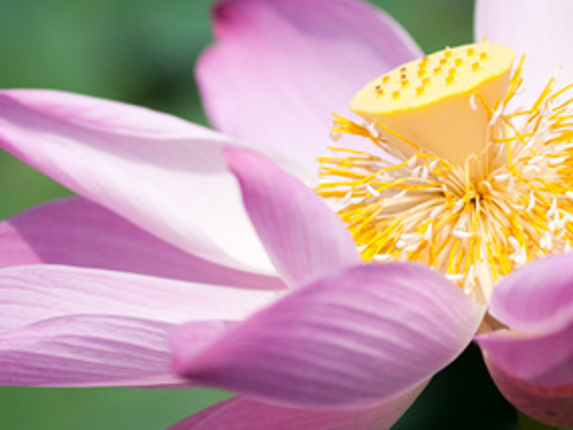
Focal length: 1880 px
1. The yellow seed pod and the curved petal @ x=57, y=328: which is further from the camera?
the yellow seed pod
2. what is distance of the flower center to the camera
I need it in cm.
~41.7 cm
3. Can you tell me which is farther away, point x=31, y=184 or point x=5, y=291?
point x=31, y=184
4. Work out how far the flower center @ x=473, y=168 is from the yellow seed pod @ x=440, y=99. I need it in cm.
~2.1 cm
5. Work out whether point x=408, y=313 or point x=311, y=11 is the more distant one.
point x=311, y=11
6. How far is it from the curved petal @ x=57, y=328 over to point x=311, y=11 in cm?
~15.0 cm
